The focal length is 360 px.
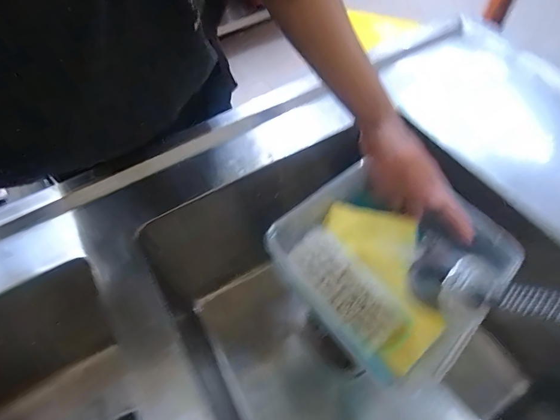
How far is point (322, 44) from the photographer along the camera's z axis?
0.441 meters

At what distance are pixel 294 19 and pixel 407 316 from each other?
1.196 ft

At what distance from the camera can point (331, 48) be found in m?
0.439

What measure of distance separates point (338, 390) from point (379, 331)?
1.470ft

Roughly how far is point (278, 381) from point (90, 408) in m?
0.384

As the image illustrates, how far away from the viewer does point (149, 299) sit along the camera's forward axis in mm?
433

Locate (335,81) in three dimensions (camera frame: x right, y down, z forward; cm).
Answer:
(7.1, -16.2, 45.3)

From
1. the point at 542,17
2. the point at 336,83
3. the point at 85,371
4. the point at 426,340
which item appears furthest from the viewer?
the point at 542,17

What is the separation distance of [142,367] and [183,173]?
27.1cm

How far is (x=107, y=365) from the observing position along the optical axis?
771 mm

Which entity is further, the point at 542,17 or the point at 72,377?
the point at 542,17

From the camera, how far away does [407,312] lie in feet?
1.022

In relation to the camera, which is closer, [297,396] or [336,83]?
[336,83]

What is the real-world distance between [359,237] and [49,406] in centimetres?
68.7

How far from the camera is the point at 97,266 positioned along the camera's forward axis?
443 mm

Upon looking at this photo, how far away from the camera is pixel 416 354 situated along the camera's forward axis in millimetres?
304

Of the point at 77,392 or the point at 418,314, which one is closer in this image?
the point at 418,314

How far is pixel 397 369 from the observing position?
306mm

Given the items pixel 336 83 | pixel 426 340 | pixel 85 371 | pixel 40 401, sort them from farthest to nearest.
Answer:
1. pixel 85 371
2. pixel 40 401
3. pixel 336 83
4. pixel 426 340

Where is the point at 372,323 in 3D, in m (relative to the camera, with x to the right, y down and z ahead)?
(0.082, 0.100, 0.320)

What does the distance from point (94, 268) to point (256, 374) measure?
0.400 meters

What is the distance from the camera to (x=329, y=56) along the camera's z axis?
443 millimetres

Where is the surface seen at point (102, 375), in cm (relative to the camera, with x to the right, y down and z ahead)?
(-38.3, 35.7, 75.4)
